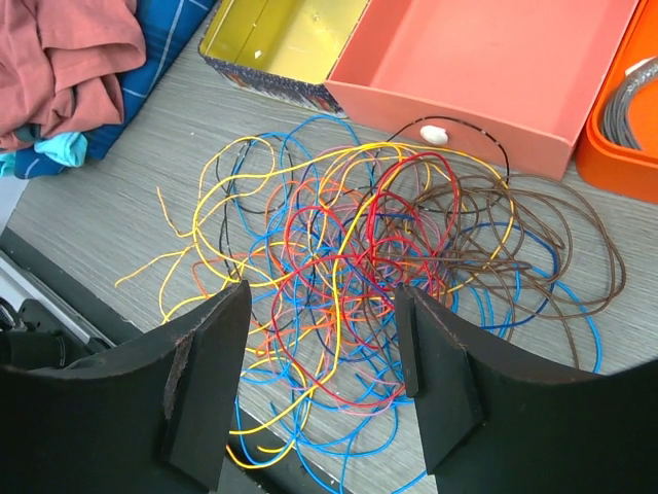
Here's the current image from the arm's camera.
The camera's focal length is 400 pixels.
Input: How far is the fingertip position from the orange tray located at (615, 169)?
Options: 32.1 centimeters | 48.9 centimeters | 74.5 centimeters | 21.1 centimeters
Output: 21.1 centimeters
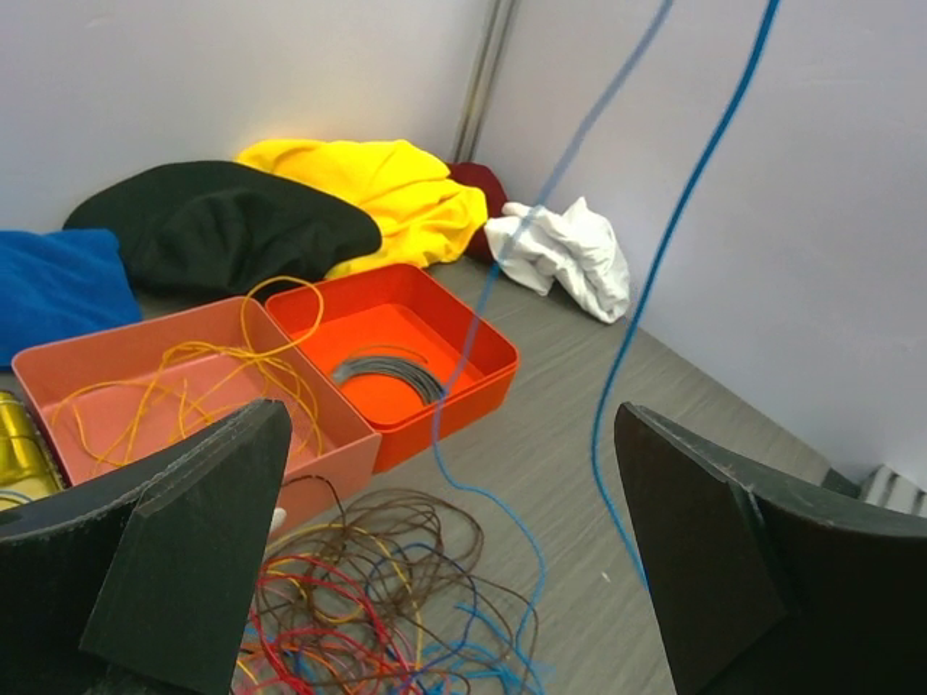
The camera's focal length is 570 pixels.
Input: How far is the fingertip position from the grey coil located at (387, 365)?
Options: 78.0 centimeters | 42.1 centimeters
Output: 42.1 centimeters
